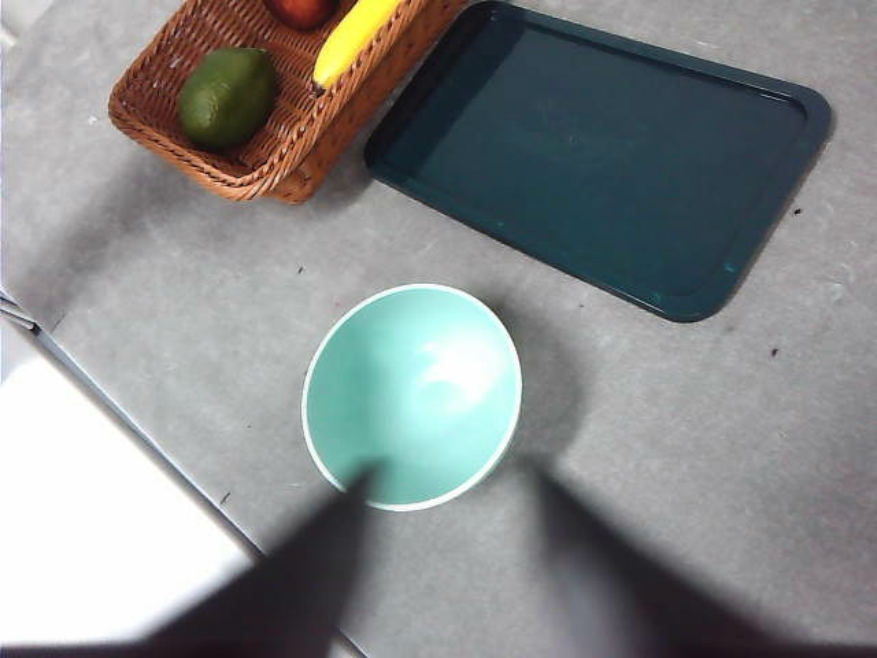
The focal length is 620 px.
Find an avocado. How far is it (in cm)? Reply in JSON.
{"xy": [226, 96], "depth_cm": 45.8}
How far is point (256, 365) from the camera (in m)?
0.418
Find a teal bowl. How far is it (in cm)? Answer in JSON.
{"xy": [413, 395], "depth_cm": 37.5}
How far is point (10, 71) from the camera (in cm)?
64.1
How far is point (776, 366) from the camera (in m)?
0.322
